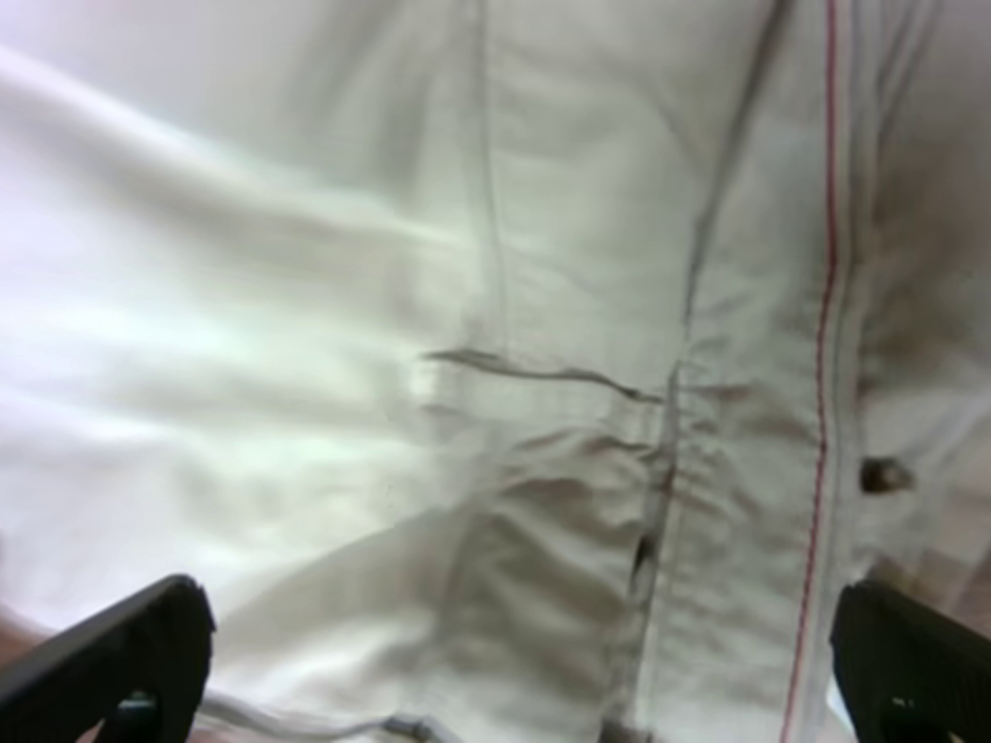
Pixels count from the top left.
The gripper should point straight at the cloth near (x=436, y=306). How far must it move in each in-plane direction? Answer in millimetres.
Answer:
Left: 23 millimeters, up: 12 millimeters.
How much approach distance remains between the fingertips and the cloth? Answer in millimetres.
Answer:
~99 millimeters.
